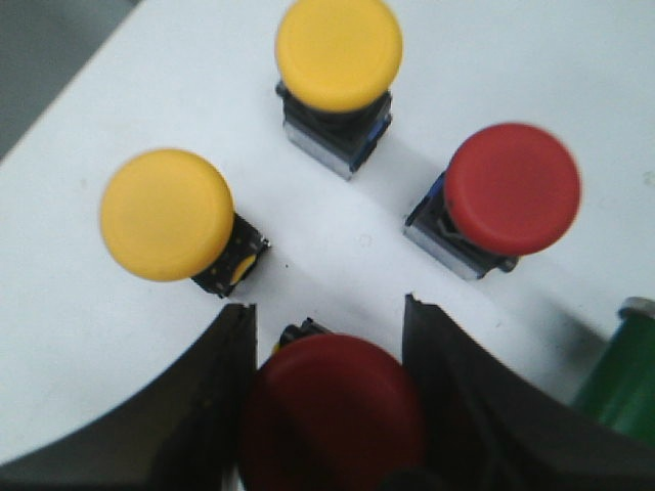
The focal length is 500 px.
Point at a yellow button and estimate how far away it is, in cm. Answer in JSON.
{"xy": [338, 46], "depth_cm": 15.1}
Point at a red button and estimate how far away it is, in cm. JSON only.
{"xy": [513, 179], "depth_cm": 14.4}
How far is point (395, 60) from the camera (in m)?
0.152
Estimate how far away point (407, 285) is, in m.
0.214
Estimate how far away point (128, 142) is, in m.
0.226
